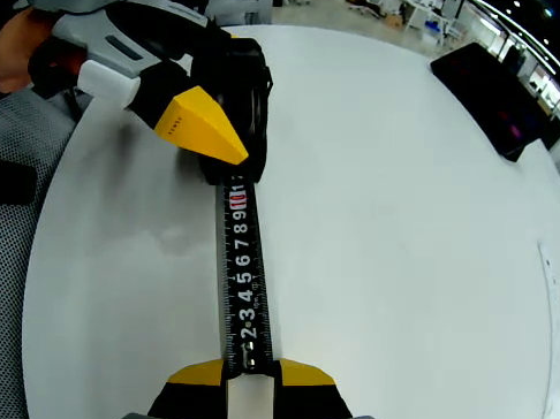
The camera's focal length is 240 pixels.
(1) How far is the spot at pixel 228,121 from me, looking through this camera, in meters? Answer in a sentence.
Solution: The spot at pixel 228,121 lies at roughly 0.128 m from the camera.
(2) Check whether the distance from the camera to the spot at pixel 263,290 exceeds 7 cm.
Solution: yes
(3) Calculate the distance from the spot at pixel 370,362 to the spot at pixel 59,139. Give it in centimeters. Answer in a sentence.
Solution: distance from the spot at pixel 370,362 to the spot at pixel 59,139 is roughly 37.2 cm
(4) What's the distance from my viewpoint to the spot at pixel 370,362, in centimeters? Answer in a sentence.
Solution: The camera is separated from the spot at pixel 370,362 by 12.2 cm.
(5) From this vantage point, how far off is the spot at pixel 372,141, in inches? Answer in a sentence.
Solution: The estimated depth of the spot at pixel 372,141 from the camera is 8.3 in.
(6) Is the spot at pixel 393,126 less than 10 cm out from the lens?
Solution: no
